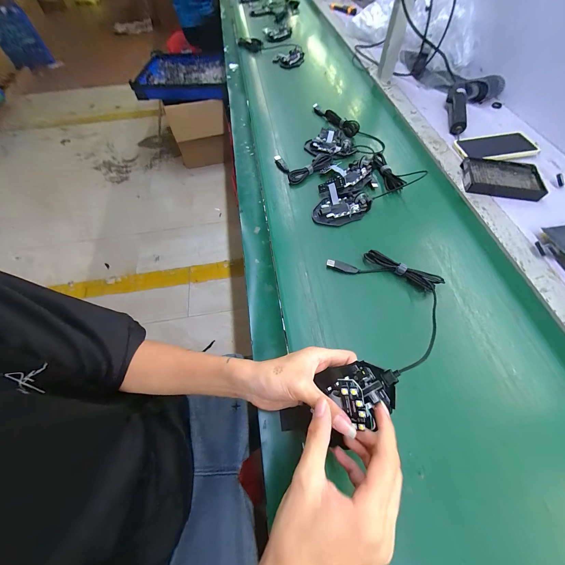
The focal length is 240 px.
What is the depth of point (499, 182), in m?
0.491
